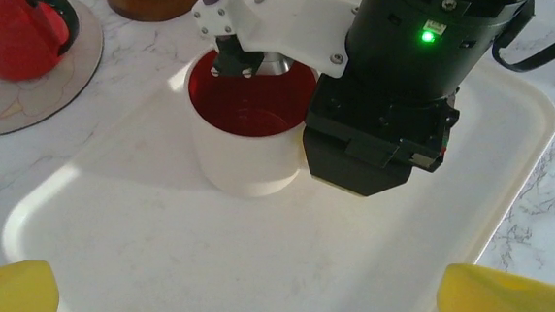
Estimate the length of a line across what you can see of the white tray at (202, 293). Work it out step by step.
Physical size ≈ 35.2 cm
Opposite edges: (4, 243), (494, 229)
Size in pixels = √((494 − 4)² + (243 − 229)²) = 490 px
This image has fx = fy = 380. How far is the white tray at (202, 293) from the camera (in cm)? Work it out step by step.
Depth = focal length × physical size / size in pixels = 380 × 35.2 / 490 = 27.3 cm
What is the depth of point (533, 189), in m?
0.289
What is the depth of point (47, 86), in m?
0.342
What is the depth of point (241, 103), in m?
0.301
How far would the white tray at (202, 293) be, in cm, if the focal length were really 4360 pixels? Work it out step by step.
Depth = focal length × physical size / size in pixels = 4360 × 35.2 / 490 = 313.2 cm
